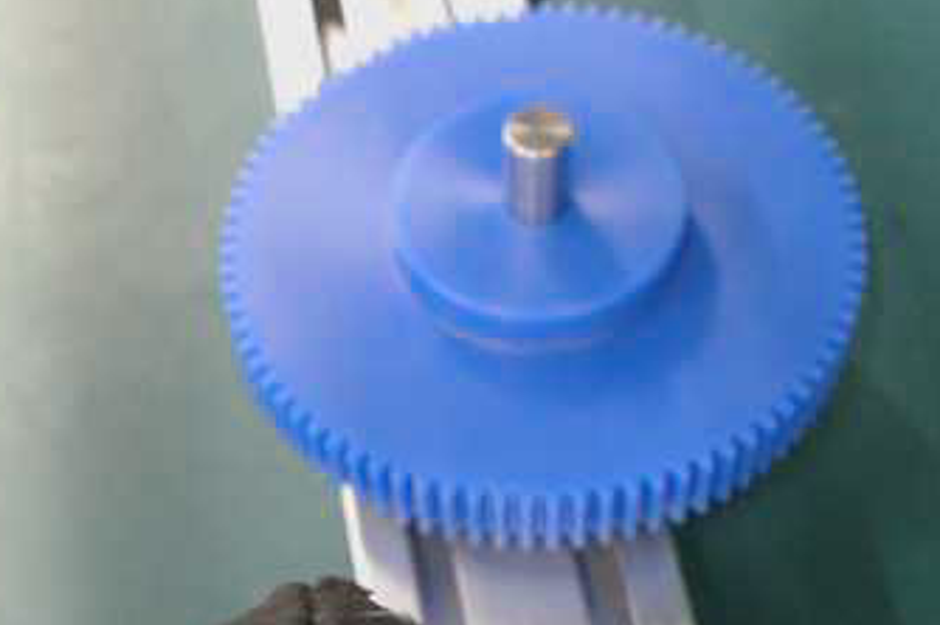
distance camera the large gear at (x=581, y=378)
In cm, please.
31.7 centimeters

How wide is the large gear at (x=581, y=378), so I know how far to open the claw (cm)?
11.4 centimeters

